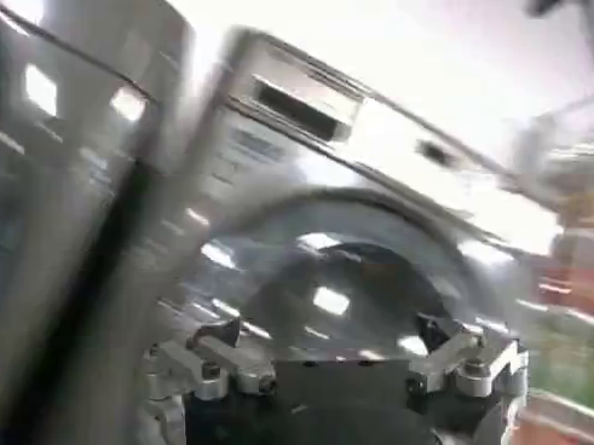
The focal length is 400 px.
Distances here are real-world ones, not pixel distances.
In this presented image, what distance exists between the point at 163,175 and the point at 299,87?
0.784ft

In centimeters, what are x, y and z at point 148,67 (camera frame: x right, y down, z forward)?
(-20.8, -21.7, 57.2)

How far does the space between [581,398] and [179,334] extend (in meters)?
1.680

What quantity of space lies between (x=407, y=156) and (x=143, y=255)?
432mm

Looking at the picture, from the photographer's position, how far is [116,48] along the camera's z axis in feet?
1.784

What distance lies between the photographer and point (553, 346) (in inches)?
59.94

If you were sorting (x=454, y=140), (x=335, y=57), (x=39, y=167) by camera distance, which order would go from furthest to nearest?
(x=335, y=57), (x=454, y=140), (x=39, y=167)

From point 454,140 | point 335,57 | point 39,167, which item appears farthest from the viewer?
point 335,57

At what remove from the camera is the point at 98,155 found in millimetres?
537

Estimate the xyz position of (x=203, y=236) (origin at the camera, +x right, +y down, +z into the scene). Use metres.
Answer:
(-0.126, 0.019, 0.547)

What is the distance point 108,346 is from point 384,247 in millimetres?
416

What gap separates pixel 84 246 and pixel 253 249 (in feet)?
0.721

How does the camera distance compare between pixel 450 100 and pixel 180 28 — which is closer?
pixel 180 28

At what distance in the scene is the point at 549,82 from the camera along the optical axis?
2.079 m

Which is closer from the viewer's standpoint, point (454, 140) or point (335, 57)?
point (454, 140)

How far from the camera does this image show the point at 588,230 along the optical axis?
1611mm

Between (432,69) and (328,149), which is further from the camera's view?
(432,69)

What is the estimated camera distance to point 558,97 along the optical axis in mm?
2091

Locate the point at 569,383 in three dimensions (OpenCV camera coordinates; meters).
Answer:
(1.063, 0.630, 1.498)

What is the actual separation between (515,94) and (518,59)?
0.197 m

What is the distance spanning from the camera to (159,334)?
52.2 centimetres

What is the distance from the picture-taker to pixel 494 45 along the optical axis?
1961 mm

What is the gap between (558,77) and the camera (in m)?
2.108
